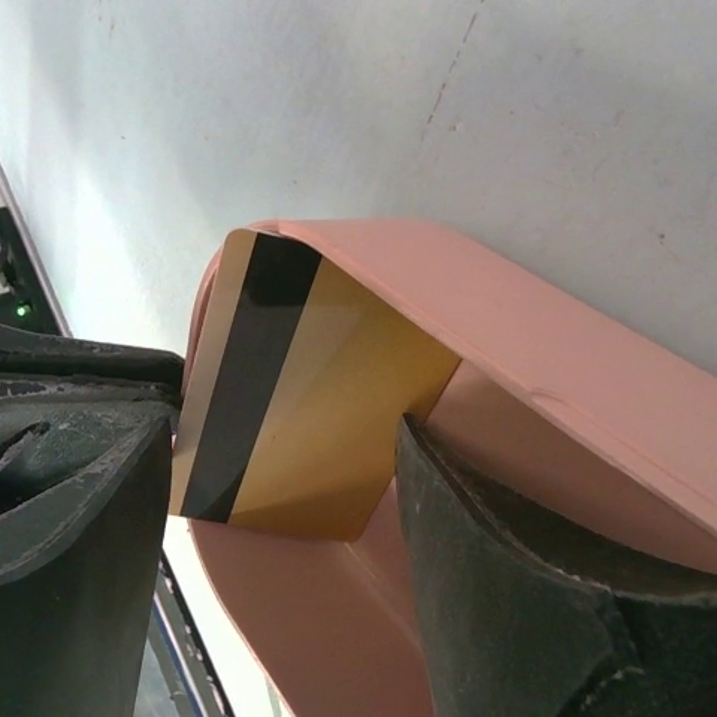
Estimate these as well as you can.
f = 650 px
### Which way does the pink tray at (625, 433) travel if it's shoved inward, toward the photo's middle, right or left?
a. left b. right
a.

### When the pink tray at (625, 433) is dragged toward the photo's centre, which side of it leads, left or right?
a. left b. right
a.

